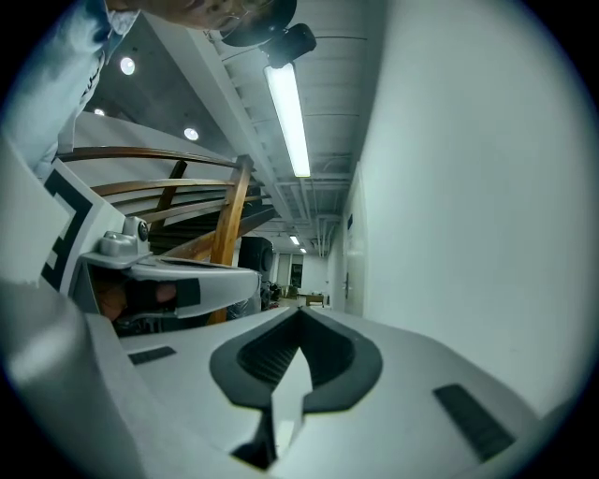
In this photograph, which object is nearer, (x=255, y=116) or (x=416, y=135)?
(x=416, y=135)

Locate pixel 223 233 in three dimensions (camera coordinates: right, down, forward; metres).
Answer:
(-0.658, -0.027, 1.117)

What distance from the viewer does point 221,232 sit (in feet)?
3.68

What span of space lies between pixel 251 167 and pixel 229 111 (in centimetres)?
64.6

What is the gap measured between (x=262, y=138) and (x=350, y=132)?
0.85 m

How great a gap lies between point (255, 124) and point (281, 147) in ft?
1.11

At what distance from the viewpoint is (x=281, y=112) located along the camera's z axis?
744 millimetres

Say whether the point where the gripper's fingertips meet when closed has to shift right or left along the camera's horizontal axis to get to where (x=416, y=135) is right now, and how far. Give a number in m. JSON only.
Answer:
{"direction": "right", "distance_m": 0.375}

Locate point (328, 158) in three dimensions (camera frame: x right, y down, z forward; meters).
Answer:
(0.299, -0.850, 1.411)

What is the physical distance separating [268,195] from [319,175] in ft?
2.49

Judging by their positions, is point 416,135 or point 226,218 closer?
point 416,135

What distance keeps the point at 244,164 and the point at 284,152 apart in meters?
0.45

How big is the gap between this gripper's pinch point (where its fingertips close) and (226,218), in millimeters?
1252

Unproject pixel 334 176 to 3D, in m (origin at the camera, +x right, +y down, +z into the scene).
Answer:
(0.407, -0.721, 1.590)

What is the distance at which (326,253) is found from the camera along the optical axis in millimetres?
2647

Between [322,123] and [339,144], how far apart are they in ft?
0.92

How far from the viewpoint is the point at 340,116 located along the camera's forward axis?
0.98 metres

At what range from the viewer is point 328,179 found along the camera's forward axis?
5.529ft

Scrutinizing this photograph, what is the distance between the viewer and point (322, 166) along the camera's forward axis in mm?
1514

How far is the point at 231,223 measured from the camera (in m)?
1.18

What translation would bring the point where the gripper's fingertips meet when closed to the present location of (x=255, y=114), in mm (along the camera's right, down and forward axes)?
(-392, -1124, 874)

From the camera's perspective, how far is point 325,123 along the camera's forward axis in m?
1.05

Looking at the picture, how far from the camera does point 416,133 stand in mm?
313
